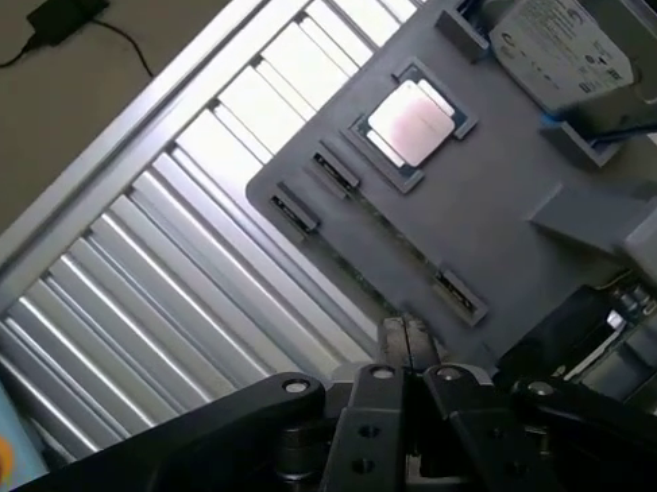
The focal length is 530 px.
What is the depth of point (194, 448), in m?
0.084
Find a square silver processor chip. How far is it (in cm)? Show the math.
Location: (412, 120)
Opposite edges: (383, 152), (440, 94)
Size in pixels = sqrt((440 - 383)^2 + (152 - 94)^2) = 81 px
Physical size ≈ 4.9 cm
Depth = focal length * physical size / size in pixels = 530 * 4.9 / 81 = 32.1 cm
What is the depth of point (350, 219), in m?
0.339
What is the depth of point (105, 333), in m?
0.352
